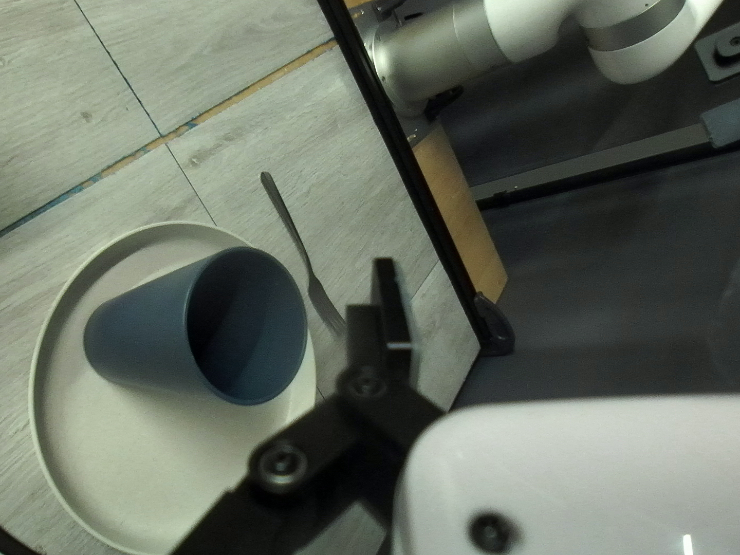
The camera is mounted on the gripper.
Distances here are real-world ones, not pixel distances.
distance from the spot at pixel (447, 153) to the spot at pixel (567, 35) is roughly 25 centimetres
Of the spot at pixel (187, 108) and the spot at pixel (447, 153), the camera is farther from the spot at pixel (447, 153).
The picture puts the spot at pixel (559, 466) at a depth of 8 centimetres.
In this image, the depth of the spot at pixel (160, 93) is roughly 45 centimetres.
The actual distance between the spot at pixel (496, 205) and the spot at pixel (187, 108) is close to 72 centimetres.
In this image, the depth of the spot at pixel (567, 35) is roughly 61 centimetres.
